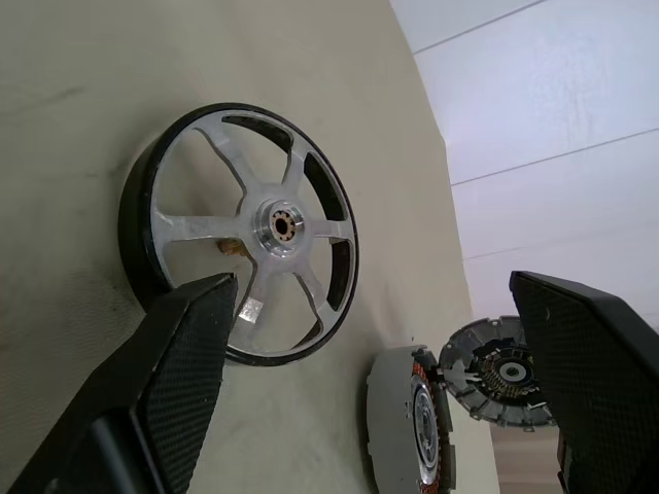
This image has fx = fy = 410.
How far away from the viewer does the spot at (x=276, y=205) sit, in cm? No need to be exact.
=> Looks like 13cm.
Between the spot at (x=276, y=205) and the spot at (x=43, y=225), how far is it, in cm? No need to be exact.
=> The distance is about 6cm.
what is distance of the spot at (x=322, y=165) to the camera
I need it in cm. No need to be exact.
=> It's roughly 16cm from the lens.
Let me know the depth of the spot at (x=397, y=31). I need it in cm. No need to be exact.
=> Approximately 60cm.
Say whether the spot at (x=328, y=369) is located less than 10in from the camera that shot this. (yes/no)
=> Yes.
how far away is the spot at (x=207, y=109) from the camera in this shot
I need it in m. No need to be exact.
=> Somewhere near 0.13m.
